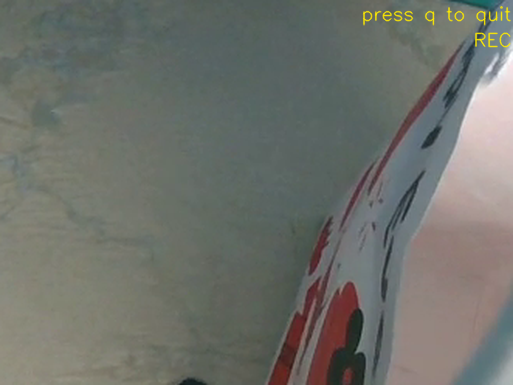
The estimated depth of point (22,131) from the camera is 14.4 inches.
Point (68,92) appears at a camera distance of 14.8 inches.
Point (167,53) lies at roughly 15.6 inches from the camera.
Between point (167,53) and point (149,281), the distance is 5.8 inches.
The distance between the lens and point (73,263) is 13.5 inches.
